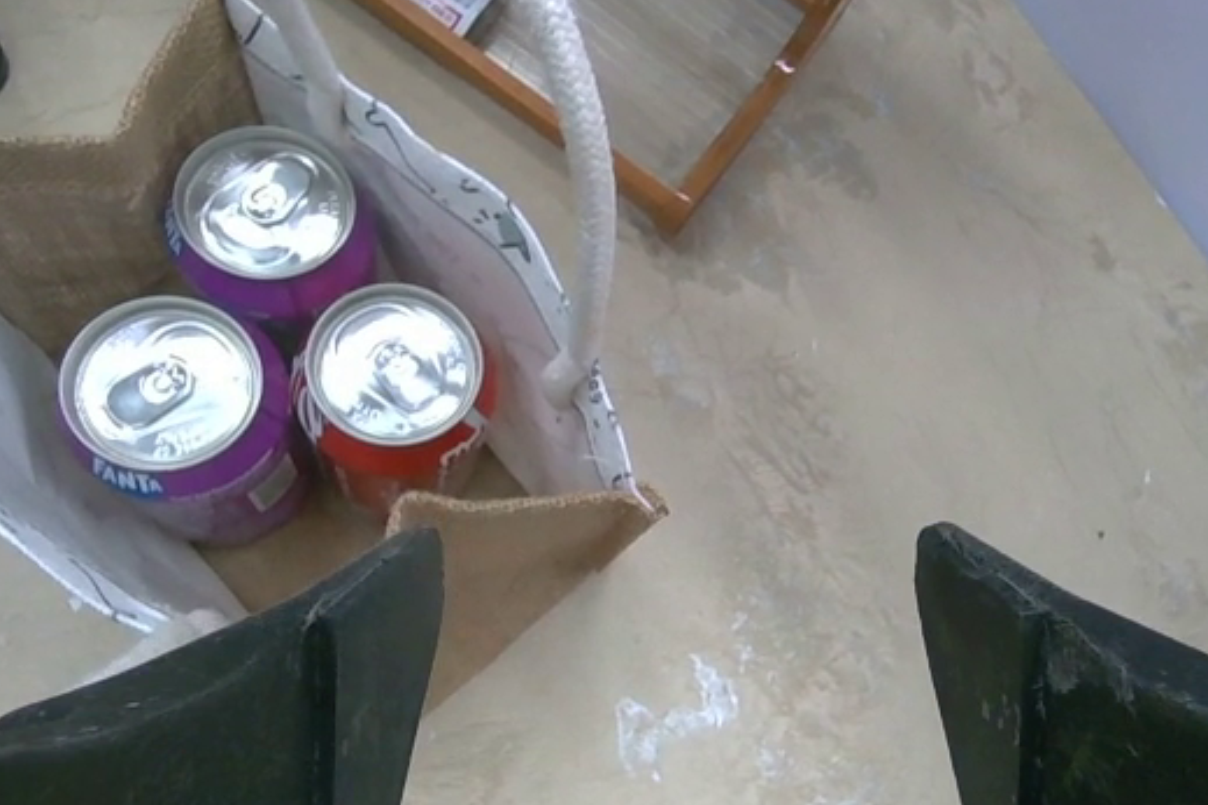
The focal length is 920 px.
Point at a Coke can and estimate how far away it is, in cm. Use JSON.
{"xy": [394, 375], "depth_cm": 28.6}
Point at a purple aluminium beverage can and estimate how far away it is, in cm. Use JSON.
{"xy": [175, 415], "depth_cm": 26.7}
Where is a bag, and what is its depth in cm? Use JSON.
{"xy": [43, 229], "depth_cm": 28.2}
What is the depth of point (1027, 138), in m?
0.550
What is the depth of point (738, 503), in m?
0.434
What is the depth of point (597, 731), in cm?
38.8
